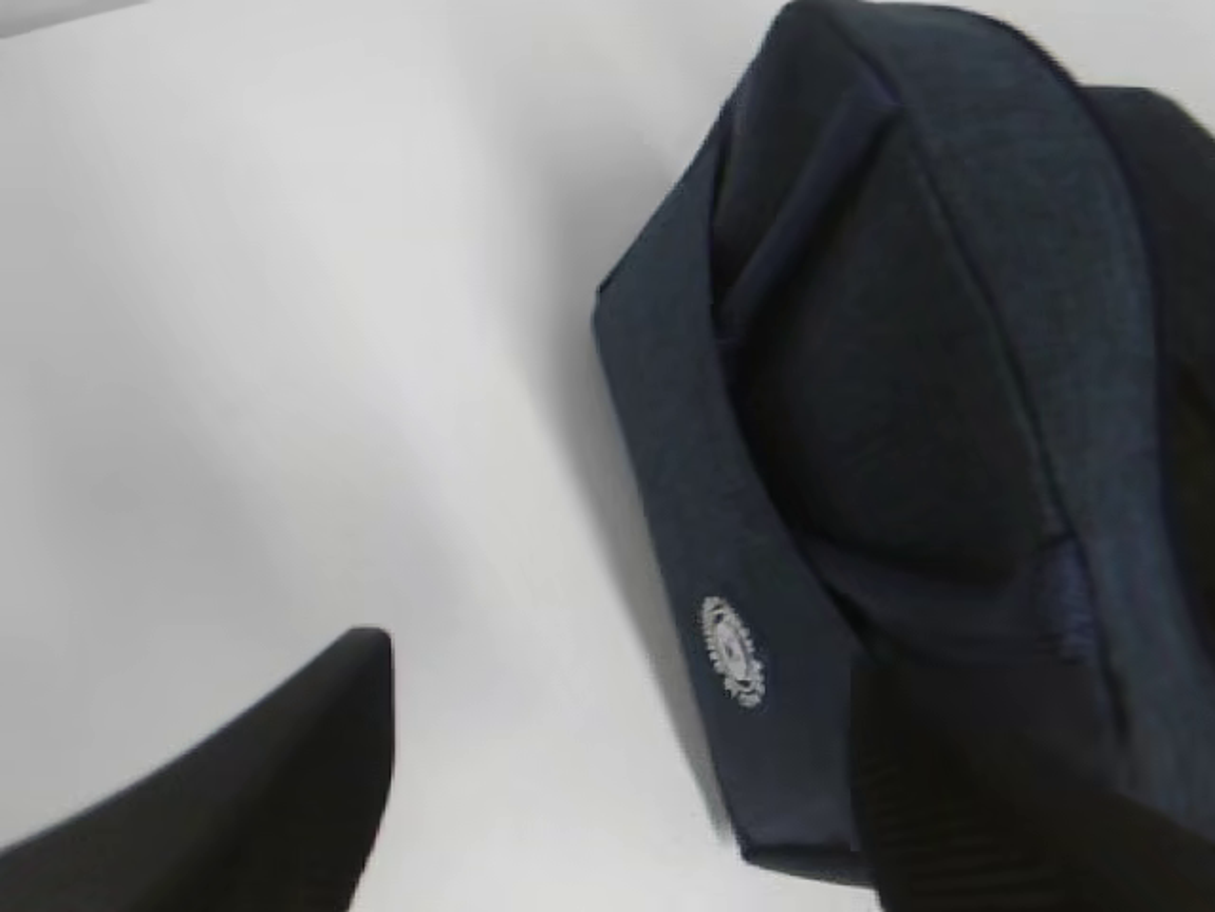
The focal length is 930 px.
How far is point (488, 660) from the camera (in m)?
0.34
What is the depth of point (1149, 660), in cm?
18.2
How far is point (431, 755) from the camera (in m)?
0.33
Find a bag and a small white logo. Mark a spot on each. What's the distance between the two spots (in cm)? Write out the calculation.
Bag: pixel (904, 331), depth ≈ 21.0 cm
Small white logo: pixel (728, 637), depth ≈ 29.0 cm
Difference across the image ≈ 9.2 cm
Depth difference = 29.0 − 21.0 = 8.0 cm
Straight-line distance = √(difference across the image² + depth difference²) = √(9.2² + 8.0²) = 12.2 cm
